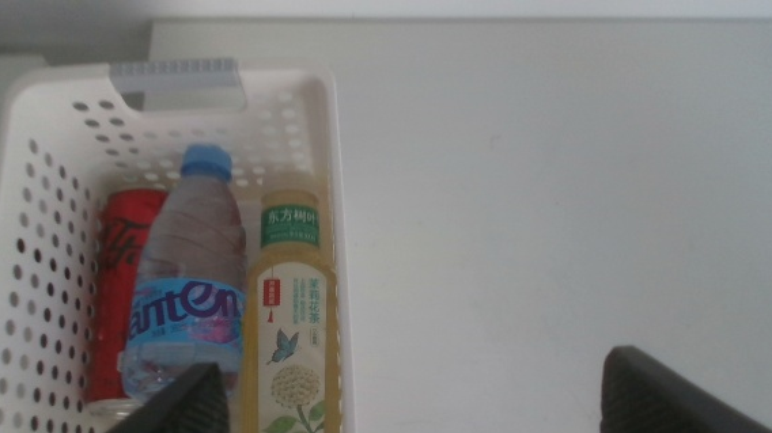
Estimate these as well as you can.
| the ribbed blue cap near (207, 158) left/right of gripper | left |
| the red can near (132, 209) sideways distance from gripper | 18.0 centimetres to the left |
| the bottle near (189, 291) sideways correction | 11.7 centimetres to the left |
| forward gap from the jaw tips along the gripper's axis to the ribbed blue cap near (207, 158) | 27.8 centimetres |
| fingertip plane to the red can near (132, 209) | 28.8 centimetres |
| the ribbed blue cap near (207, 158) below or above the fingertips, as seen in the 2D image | above |
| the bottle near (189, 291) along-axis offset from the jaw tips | 20.2 centimetres |
